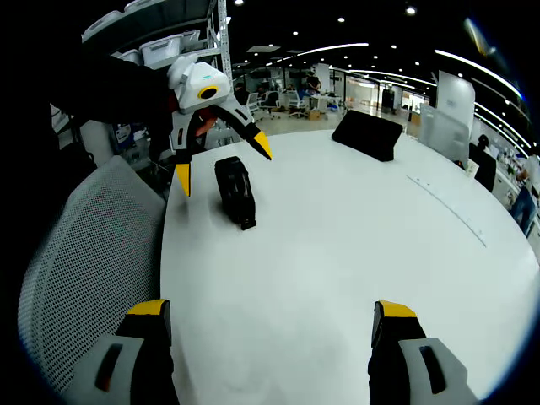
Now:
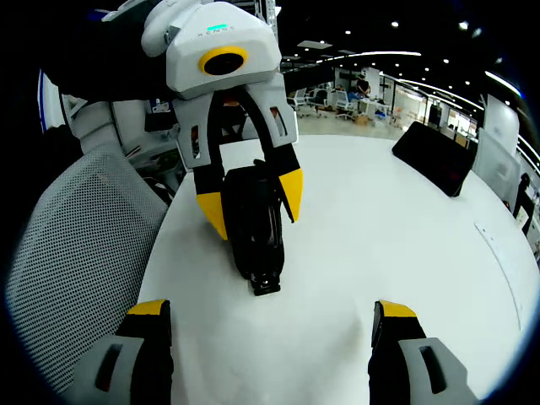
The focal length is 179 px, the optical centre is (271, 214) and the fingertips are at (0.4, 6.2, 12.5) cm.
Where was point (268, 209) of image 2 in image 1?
[242, 174]
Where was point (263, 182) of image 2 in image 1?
[236, 163]
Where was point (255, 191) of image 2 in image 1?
[232, 167]
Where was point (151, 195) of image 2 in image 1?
[153, 197]
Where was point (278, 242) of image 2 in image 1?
[250, 195]
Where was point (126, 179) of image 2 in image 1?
[135, 184]
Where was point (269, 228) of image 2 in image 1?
[243, 184]
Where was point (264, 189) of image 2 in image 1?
[237, 165]
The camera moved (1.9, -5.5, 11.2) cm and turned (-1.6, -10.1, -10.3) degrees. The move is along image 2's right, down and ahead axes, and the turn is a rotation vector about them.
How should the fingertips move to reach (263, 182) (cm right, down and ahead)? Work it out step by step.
Match in image 1: (236, 163)
Lens distortion: too large to triangulate
Estimated depth ≈ 13.4 cm
Right of the camera = (x - centre x) * depth / focal length = (263 - 271) * 13.4 / 179 = -0.6 cm
Down from the camera = (y - centre y) * depth / focal length = (182 - 214) * 13.4 / 179 = -2.4 cm
From the fingertips = (right, down, depth) - fingertips = (-0.6, -2.4, 13.4) - (0.4, 6.2, 12.5) = (-1.0, -8.6, 0.9) cm
If I closed now, would that point be between the fingertips? no
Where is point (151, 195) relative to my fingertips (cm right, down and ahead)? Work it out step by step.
Match in image 1: (153, 197)
Lens distortion: significant, but it mostly cancels in the depth
Corrected for the turn = (153, 197) rotated by (1.6, 10.1, 10.3) degrees = (198, 177)
Parallax in x = 198 - 151 = 47 px
Pixels from centre = 198 - 271 = -73 px
Depth = (focal length * move right - pixels from centre * move ahead) / parallax = (179 * 1.9 - (-73) * 11.2) / 47 = (340.1 - (-817.6)) / 47 = 1157.7 / 47 = 24.6 cm
Right of the camera ≈ -19.9 cm
Down from the camera ≈ -3.1 cm
From the fingertips = (right, down, depth) - fingertips = (-19.9, -3.1, 24.6) - (0.4, 6.2, 12.5) = (-20.3, -9.3, 12.1) cm
If I closed now, would that point be between the fingertips? no
